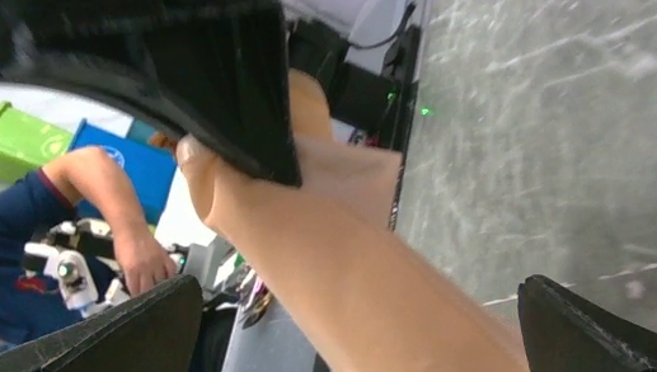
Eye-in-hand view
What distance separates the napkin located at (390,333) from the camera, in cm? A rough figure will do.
20 centimetres
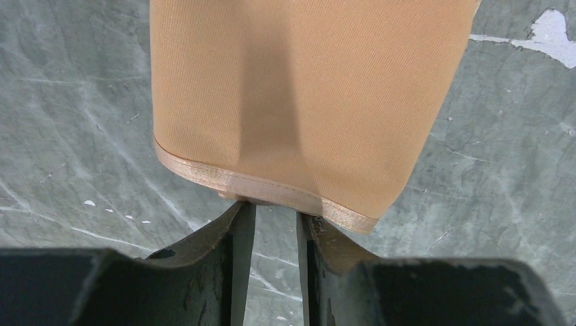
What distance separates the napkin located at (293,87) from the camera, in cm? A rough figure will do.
10 centimetres
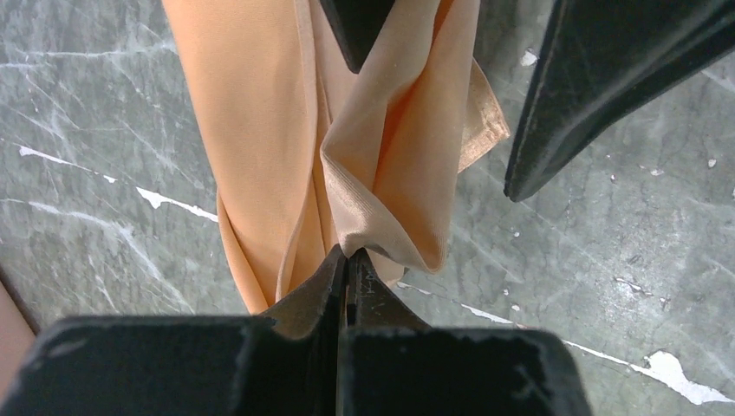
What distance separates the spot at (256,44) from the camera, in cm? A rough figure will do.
18 centimetres
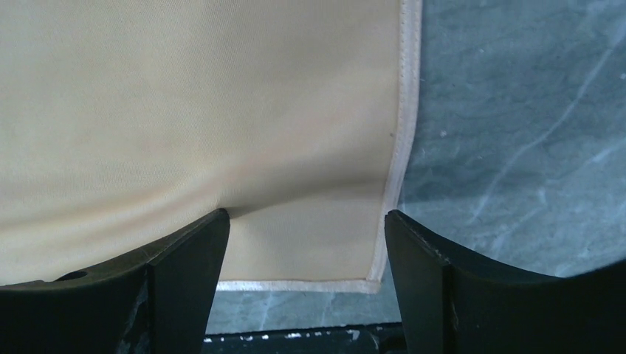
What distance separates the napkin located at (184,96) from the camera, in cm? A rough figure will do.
14 centimetres
